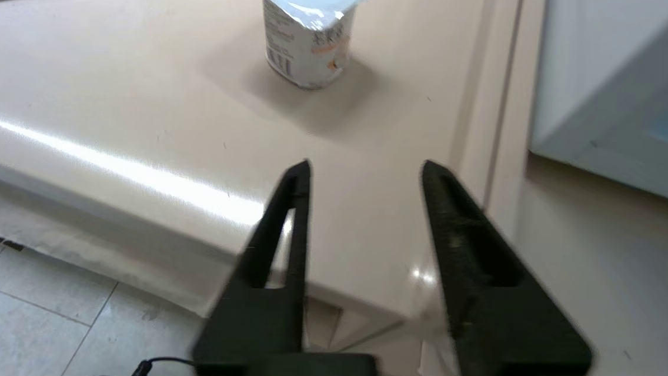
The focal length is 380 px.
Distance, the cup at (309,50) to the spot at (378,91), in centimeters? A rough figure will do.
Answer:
5 centimeters
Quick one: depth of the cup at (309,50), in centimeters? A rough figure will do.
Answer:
It's 20 centimeters away.
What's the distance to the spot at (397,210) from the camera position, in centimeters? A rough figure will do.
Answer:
20 centimeters or so.
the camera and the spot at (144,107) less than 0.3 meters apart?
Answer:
yep
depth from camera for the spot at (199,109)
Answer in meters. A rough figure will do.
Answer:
Its depth is about 0.21 meters.
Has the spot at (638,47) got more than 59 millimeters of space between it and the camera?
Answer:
yep
